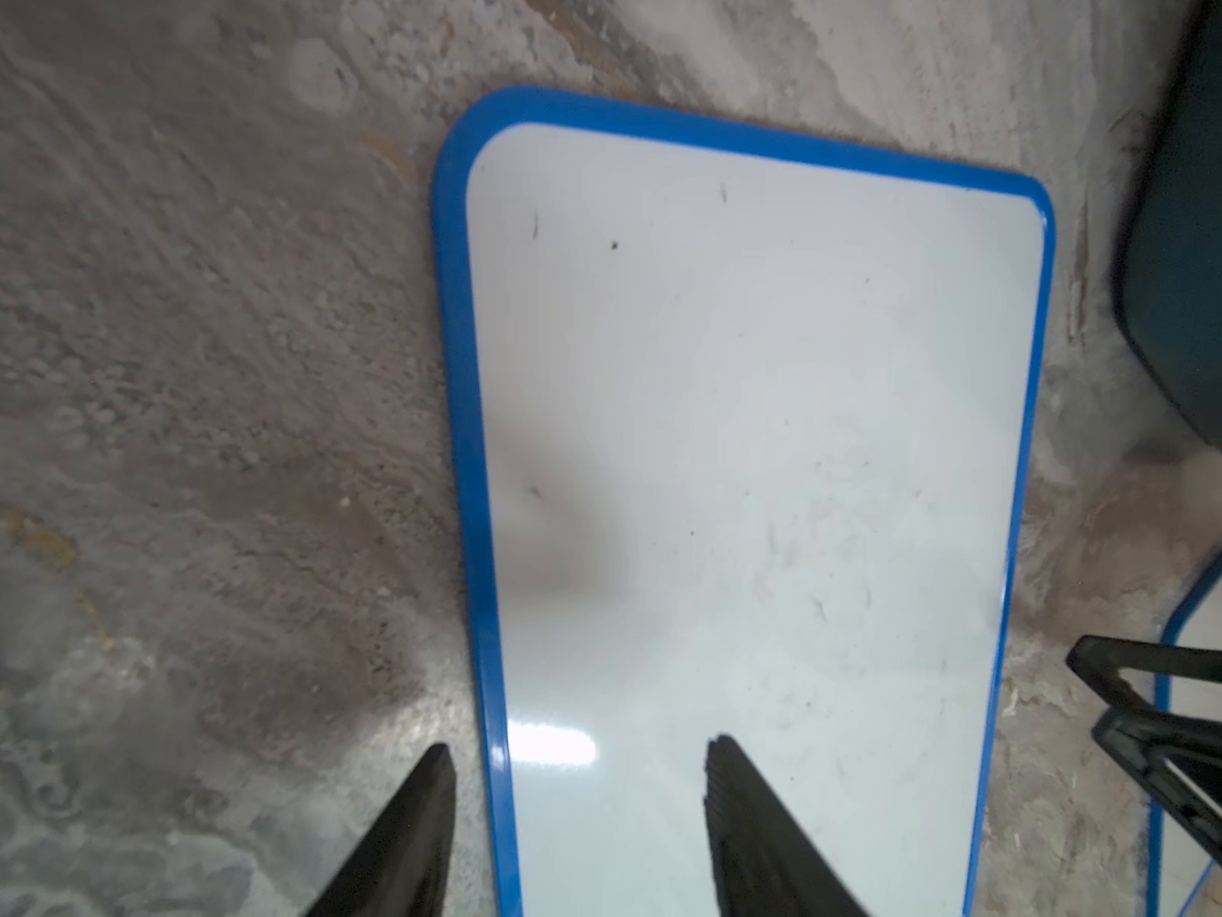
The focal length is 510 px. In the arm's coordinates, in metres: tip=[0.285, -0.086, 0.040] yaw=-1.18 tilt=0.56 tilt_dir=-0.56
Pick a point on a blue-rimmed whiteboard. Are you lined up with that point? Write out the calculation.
Blue-rimmed whiteboard: at (744, 313)
Where the gripper would land: (529, 685)
Error right in the image ≈ 0.058 m
Error up in the image ≈ 0.080 m
Image right, in the arm's axes = (cos(yaw), sin(yaw)) = (cos(-1.18), sin(-1.18)) = (0.381, -0.925)
Image up, in the arm's axes = (-sin(yaw), cos(yaw)) = (0.925, 0.381)
Move = error right · image right + error up · image up = 0.058 · (0.381, -0.925) + 0.080 · (0.925, 0.381) = (0.096, -0.023) m
Goal = tip + move = (0.285, -0.086) + (0.096, -0.023) = (0.381, -0.109) m
Distance to move = √(0.096² + (-0.023)²) = 0.099 m
Lined up (within 0.02 m)? 0.099 ≥ 0.02, so no
